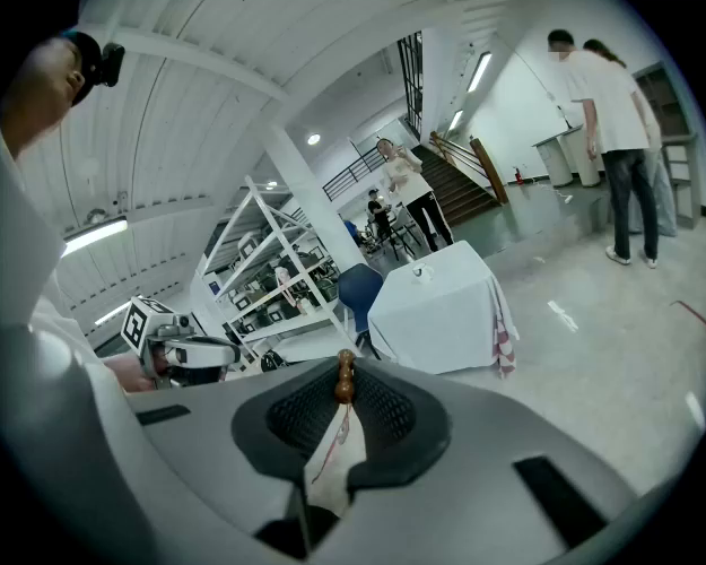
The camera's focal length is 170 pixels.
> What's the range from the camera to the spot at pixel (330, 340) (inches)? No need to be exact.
83
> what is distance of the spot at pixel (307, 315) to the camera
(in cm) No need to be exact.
175
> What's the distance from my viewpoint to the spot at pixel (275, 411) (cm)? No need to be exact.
6
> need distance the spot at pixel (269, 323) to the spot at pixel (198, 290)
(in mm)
3756
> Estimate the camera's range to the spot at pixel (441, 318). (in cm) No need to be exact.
75
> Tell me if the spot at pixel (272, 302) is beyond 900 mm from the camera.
Yes
